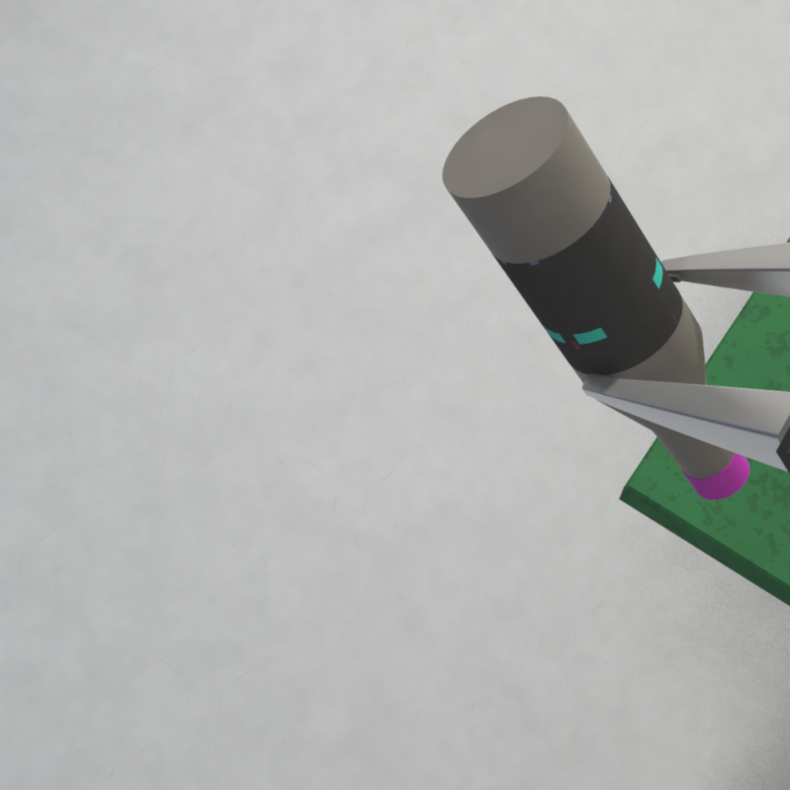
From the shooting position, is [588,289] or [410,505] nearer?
[588,289]

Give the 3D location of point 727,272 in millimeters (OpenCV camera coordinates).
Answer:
(149, -55, 724)

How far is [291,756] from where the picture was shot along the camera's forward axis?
5.989ft

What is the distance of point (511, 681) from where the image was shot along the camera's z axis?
6.092ft

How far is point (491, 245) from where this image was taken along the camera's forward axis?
2.266ft

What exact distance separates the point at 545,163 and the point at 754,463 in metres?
0.46

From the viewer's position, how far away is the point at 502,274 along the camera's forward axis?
2052 mm

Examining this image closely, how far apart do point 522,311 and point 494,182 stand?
137.2 centimetres

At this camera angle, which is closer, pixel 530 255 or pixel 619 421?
pixel 530 255

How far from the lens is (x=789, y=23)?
219.3 centimetres

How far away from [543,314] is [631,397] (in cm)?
5.4

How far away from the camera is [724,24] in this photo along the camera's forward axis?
2192 millimetres

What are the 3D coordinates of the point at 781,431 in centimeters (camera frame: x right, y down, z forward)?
(15.2, 1.4, 63.4)

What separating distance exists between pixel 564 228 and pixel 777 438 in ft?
0.41

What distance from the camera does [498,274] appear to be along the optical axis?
6.731 feet

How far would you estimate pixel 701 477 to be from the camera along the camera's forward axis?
79.6 cm

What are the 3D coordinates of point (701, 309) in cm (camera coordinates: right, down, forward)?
(38.5, -10.8, 203.3)

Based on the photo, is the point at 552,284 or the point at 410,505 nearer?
the point at 552,284

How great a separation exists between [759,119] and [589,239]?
153.9 centimetres

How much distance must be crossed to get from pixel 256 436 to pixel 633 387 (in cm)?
129.4

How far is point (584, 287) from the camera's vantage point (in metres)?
0.69
